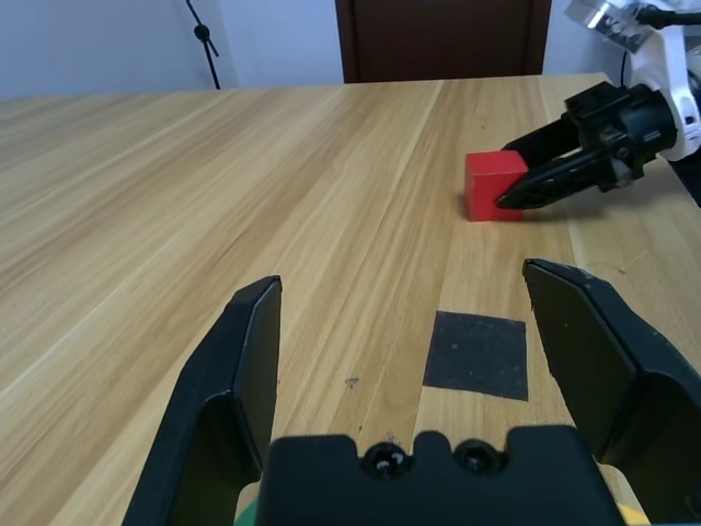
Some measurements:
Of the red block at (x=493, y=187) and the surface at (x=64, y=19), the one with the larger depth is the surface at (x=64, y=19).
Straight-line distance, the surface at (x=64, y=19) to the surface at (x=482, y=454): 145.0 cm.
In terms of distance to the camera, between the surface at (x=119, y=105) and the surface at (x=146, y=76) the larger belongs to the surface at (x=146, y=76).
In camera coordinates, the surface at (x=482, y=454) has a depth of 6.1 cm.
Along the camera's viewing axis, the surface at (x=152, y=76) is 141.9 cm out.
